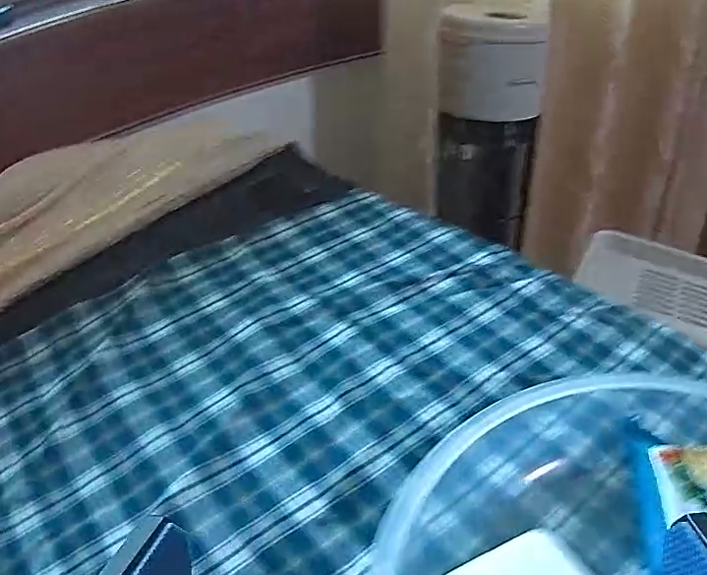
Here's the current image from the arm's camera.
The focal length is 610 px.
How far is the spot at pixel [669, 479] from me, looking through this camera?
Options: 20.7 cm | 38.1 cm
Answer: 20.7 cm
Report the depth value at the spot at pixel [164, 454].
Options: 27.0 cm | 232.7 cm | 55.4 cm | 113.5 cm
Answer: 27.0 cm
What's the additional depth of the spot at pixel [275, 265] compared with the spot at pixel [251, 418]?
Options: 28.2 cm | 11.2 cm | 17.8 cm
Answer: 11.2 cm
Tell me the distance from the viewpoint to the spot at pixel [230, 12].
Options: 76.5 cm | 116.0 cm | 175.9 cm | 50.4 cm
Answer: 50.4 cm
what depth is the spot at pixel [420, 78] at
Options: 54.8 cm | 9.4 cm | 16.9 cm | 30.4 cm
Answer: 54.8 cm
